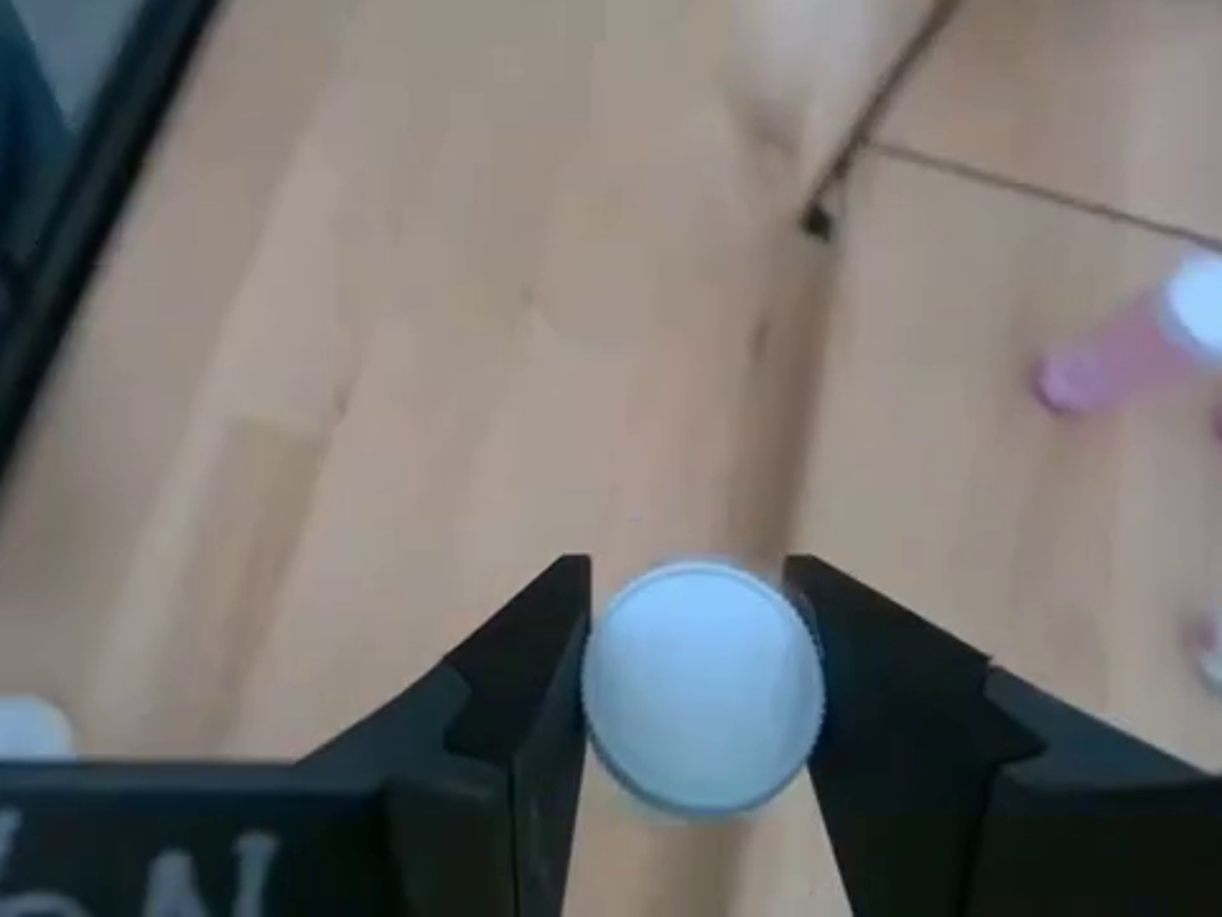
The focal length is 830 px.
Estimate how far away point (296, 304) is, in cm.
29.2
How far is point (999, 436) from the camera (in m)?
0.264
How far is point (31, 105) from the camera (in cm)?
29.7
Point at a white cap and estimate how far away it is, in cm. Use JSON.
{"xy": [703, 691], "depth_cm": 8.8}
